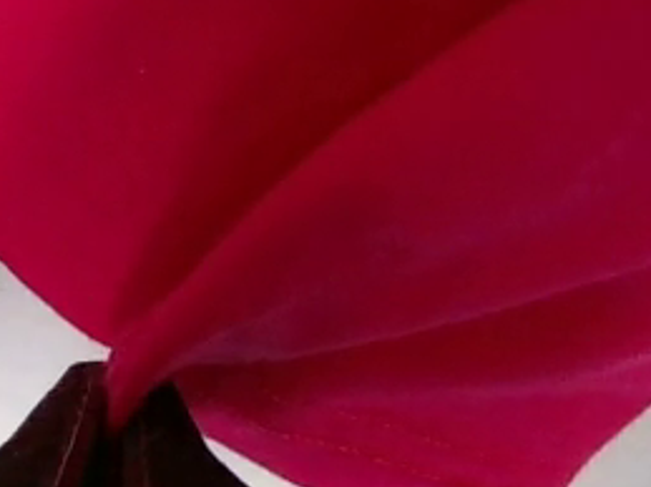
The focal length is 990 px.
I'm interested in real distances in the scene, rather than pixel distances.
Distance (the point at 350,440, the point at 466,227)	4.5 cm
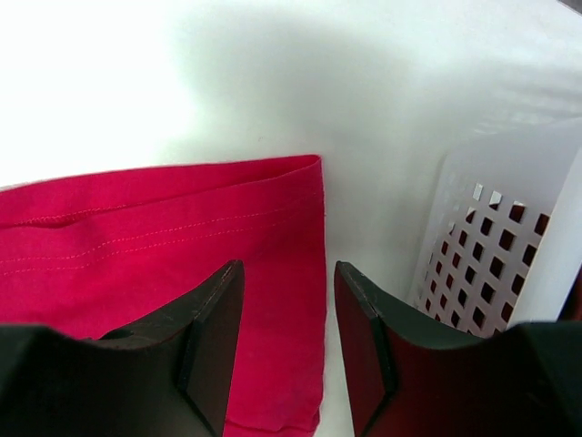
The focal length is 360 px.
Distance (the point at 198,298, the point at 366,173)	11.8 cm
